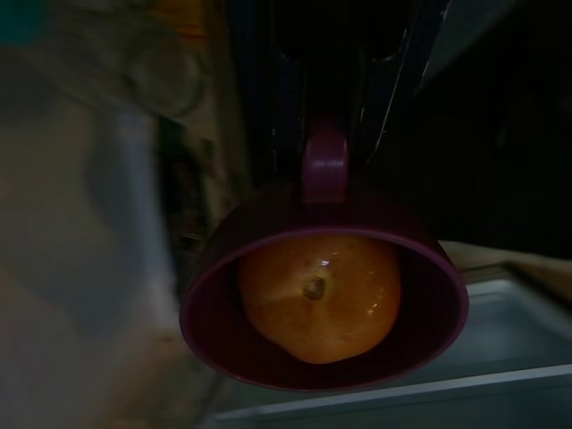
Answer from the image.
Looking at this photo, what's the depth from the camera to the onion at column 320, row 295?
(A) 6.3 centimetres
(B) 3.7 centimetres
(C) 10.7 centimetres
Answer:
C
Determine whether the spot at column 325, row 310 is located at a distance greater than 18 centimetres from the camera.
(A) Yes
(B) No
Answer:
B
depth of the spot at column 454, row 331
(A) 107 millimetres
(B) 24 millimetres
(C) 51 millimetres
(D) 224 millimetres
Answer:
A
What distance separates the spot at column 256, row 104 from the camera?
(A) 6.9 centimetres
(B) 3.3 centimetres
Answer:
A
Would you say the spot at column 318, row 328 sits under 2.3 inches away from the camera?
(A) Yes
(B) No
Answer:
B
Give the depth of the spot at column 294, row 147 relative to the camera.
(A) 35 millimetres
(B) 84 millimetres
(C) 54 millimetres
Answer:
B
